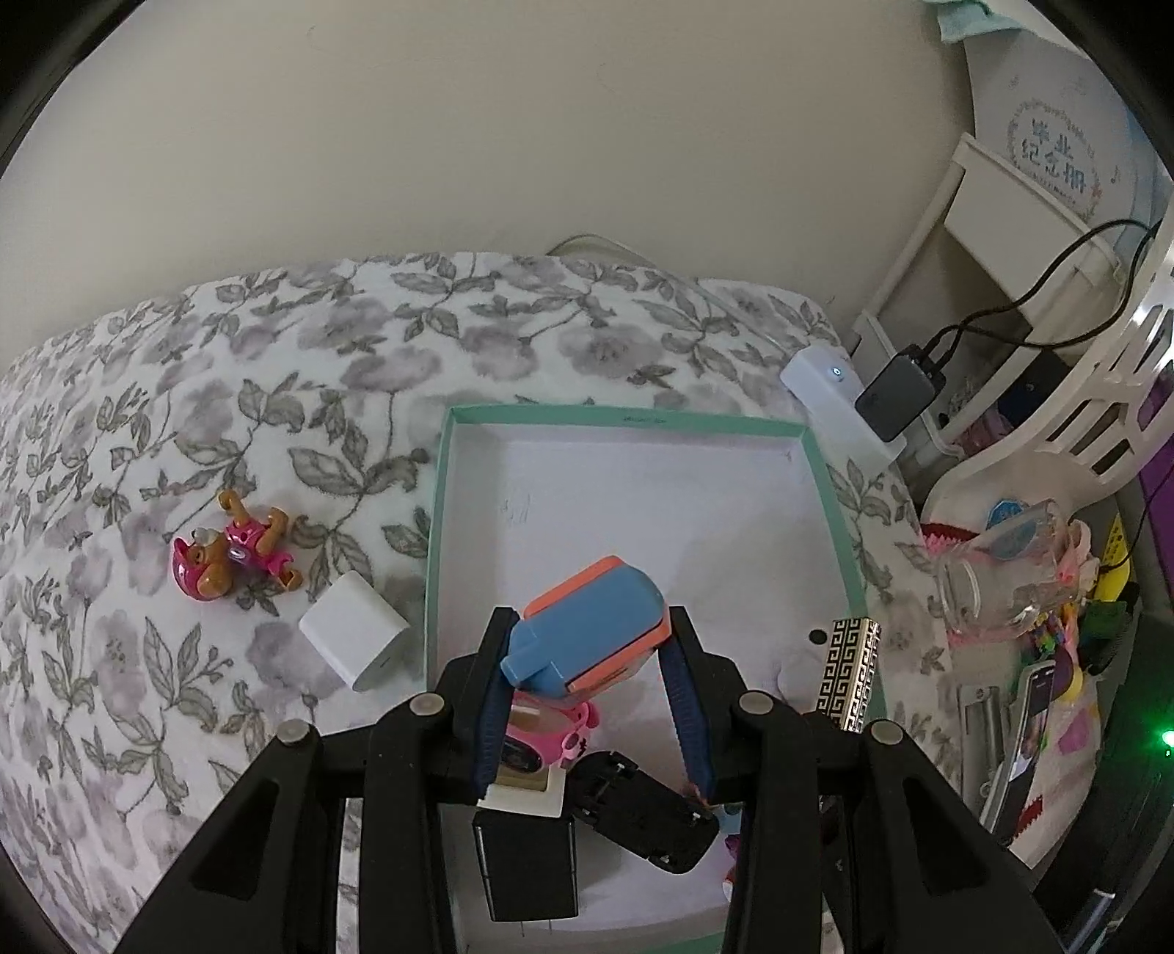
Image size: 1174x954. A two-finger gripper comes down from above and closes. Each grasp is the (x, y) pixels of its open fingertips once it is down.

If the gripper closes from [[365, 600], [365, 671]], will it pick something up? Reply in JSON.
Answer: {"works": false, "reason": "too_narrow"}

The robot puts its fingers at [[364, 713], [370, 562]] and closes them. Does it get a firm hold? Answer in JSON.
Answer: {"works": true}

